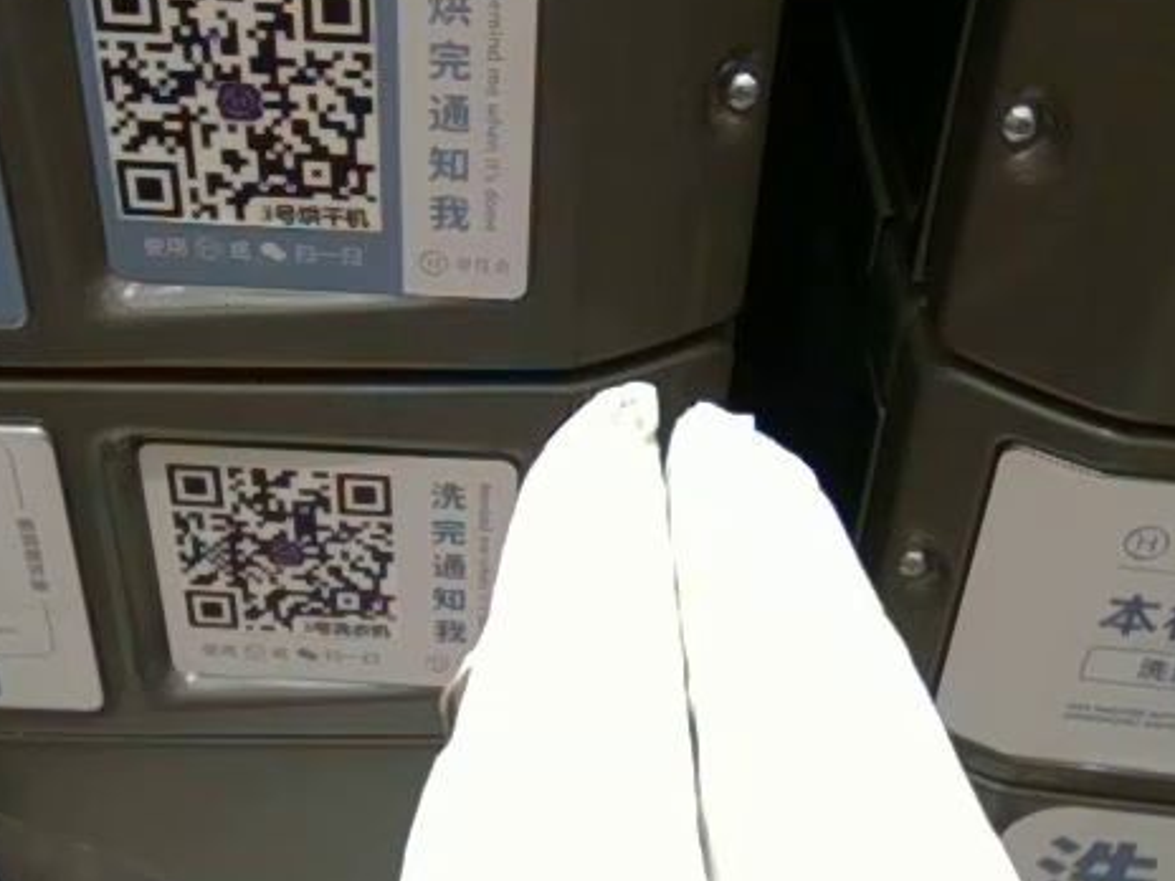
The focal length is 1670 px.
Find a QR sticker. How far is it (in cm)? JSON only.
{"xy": [234, 46], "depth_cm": 35.6}
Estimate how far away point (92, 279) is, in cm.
39.5
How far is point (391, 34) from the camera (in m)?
0.353
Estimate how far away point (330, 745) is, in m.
0.505
